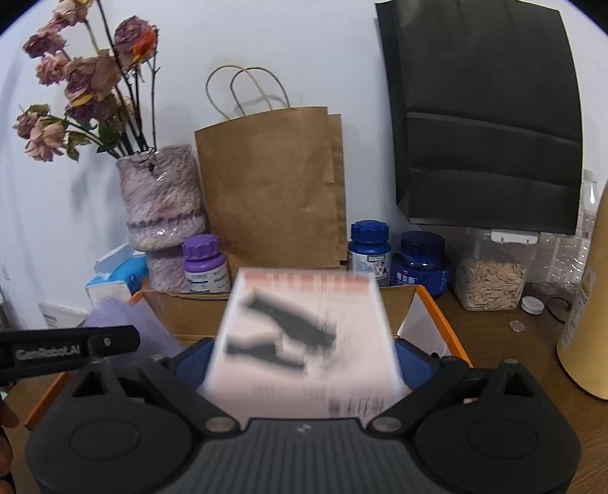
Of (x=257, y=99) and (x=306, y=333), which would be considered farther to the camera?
(x=257, y=99)

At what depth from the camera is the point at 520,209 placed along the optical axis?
0.872 ft

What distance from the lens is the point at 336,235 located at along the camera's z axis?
0.38m

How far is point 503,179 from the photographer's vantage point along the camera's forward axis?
264 millimetres

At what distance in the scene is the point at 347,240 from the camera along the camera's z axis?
0.43m

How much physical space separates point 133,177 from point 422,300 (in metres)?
0.40

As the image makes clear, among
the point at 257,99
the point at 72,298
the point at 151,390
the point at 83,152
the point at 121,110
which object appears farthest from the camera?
the point at 72,298

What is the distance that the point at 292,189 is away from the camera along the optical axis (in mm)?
360

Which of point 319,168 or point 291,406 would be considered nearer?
point 291,406

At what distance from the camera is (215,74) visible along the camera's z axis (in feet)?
1.28

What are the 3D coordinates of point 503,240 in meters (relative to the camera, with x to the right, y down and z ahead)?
(0.242, -0.013, 0.284)

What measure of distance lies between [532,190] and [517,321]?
0.578 ft

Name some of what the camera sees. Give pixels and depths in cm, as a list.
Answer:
- pink-and-white glove box [308, 335]: 12.5 cm

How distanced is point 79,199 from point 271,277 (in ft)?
2.20

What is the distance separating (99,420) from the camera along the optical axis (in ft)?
0.14

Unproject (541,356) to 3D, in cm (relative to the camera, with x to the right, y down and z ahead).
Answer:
(28.4, 12.1, 23.0)

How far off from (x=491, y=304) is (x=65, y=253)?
99.6 cm

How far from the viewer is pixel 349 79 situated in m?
0.36
